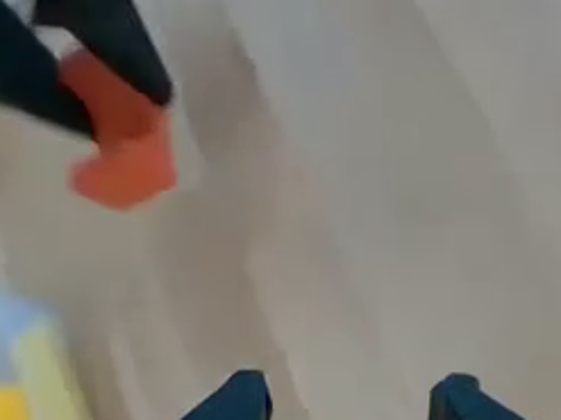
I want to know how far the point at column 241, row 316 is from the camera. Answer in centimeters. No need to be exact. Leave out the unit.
38
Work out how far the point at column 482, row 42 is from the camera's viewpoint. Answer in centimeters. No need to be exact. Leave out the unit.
38
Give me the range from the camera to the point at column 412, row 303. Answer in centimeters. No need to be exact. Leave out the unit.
35
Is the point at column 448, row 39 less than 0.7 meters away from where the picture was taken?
Yep
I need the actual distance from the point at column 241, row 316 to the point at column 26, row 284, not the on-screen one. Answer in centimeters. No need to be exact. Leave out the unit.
15
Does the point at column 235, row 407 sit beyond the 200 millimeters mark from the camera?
Nope
